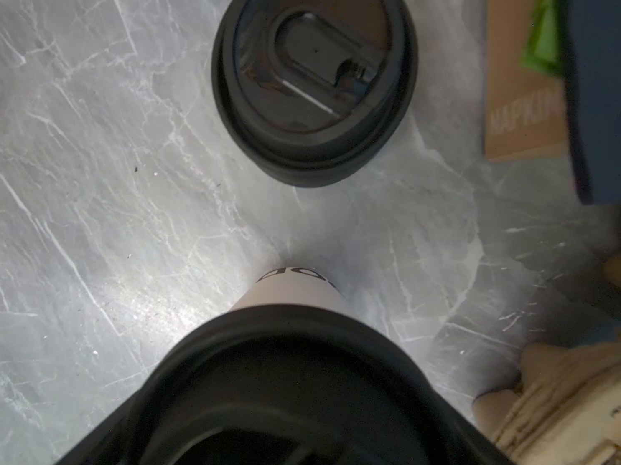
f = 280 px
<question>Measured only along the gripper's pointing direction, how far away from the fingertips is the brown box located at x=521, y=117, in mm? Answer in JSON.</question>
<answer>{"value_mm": 76}</answer>
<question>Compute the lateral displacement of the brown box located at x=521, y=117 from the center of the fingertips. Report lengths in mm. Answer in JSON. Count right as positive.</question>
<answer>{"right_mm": 111}</answer>
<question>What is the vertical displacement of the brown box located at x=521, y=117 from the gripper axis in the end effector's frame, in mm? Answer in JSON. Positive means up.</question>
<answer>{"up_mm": 77}</answer>
